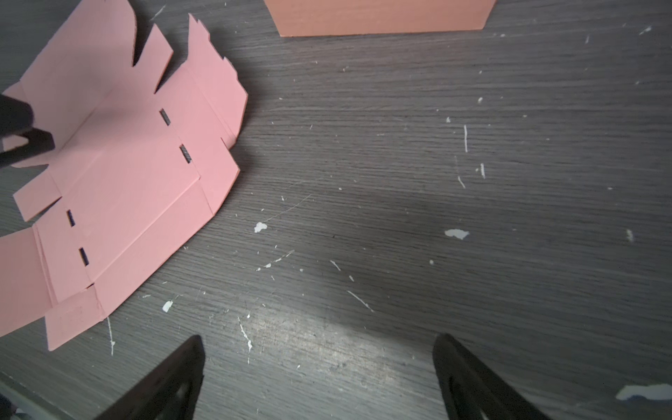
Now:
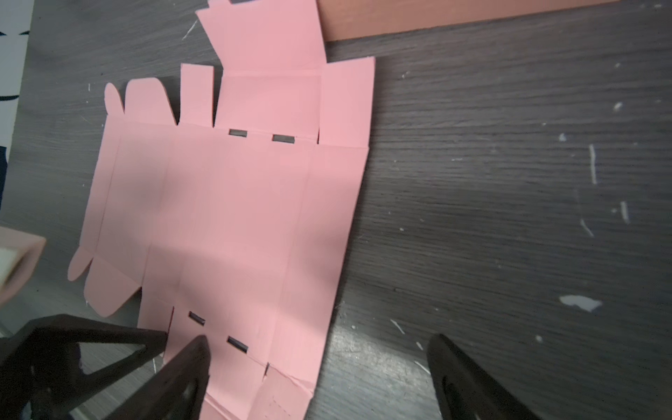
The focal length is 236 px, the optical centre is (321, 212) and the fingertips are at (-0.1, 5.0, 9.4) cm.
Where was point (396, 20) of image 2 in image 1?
[338, 24]
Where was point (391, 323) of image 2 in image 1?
[330, 263]
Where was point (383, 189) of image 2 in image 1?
[327, 158]
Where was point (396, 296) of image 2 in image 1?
[335, 241]
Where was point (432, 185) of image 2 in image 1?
[363, 154]
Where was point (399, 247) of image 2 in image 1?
[338, 202]
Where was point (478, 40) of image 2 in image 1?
[397, 47]
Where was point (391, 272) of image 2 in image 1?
[331, 223]
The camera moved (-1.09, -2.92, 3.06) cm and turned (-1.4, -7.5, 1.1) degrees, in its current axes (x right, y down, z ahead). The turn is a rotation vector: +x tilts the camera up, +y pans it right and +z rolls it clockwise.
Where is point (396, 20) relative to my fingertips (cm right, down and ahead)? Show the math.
Match in image 1: (338, 24)
Lens distortion: small
Without the rotation = (338, 24) rotated by (1.4, 7.5, -1.1) degrees = (366, 10)
Disparity in x = 366 - 396 = -30 px
Pixels from centre = 366 - 321 = 45 px
Depth = (focal length * move right - pixels from centre * move ahead) / disparity = (236 * (-1.09) - 45 * 3.06) / (-30) = (-257.24 - 137.7) / (-30) = -394.94 / (-30) = 13.2 cm
Right of the camera: about 4.3 cm
Down from the camera: about -10.1 cm
From the fingertips = (right, down, depth) - fingertips = (4.3, -10.1, 13.2) - (-0.1, 5.0, 9.4) = (4.4, -15.1, 3.8) cm
Would closing now pinch that exact spot? no
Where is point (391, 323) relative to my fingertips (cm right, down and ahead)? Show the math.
Match in image 1: (330, 263)
Lens distortion: small
Without the rotation = (330, 263) rotated by (1.4, 7.5, -1.1) degrees = (362, 257)
Disparity in y = 257 - 323 = -66 px
Pixels from centre = 257 - 212 = 45 px
Depth = (focal length * move down - pixels from centre * move ahead) / disparity = (236 * (-2.92) - 45 * 3.06) / (-66) = (-689.12 - 137.7) / (-66) = -826.82 / (-66) = 12.5 cm
Right of the camera: about 3.7 cm
Down from the camera: about 5.5 cm
From the fingertips = (right, down, depth) - fingertips = (3.7, 5.5, 12.5) - (-0.1, 5.0, 9.4) = (3.8, 0.5, 3.1) cm
Would closing now pinch that exact spot? no
